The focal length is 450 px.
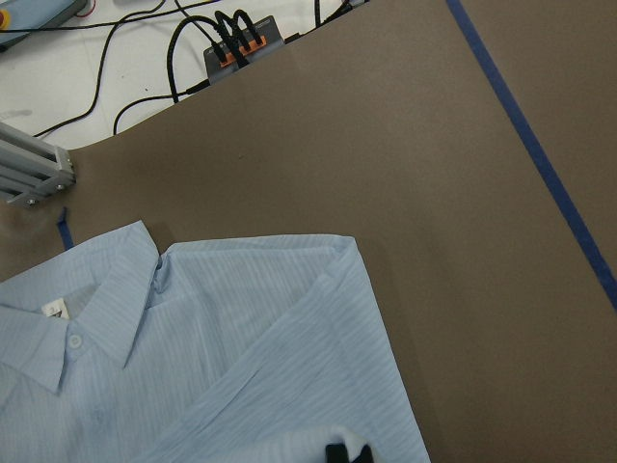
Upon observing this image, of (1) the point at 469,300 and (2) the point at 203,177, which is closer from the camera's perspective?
(1) the point at 469,300

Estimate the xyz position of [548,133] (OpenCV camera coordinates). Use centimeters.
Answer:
(17.7, -7.2, 33.1)

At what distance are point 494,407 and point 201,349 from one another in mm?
225

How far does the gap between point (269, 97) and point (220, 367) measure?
0.233 m

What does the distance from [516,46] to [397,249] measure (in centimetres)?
18.5

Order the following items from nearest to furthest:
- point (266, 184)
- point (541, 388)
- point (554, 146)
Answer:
1. point (541, 388)
2. point (554, 146)
3. point (266, 184)

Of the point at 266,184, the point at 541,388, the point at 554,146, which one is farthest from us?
the point at 266,184

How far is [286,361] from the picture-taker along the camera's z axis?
1.126 feet

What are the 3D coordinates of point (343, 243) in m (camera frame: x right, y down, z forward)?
(0.027, 0.011, 0.350)

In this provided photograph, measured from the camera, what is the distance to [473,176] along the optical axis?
33.8 cm

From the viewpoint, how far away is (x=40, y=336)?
0.402 m

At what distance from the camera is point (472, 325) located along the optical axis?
31.8cm

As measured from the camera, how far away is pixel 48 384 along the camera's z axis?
15.34 inches

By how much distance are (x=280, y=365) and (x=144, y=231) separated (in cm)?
16.4

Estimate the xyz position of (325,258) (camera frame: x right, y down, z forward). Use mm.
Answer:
(12, 22, 351)

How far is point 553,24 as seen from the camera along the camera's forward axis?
1.133 feet

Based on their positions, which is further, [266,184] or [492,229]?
[266,184]

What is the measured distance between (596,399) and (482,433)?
0.251 feet

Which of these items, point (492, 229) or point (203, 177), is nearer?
point (492, 229)

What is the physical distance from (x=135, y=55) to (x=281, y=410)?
478 mm

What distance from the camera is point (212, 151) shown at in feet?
1.310

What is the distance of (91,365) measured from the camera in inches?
15.19

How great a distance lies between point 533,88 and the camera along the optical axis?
34.0 cm
